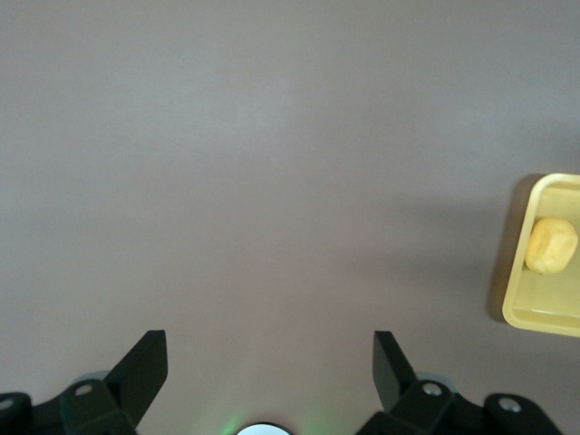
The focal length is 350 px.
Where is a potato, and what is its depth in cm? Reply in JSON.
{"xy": [552, 246], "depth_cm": 54.4}
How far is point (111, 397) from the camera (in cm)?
10.2
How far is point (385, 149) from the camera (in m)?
0.580
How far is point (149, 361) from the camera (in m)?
0.132
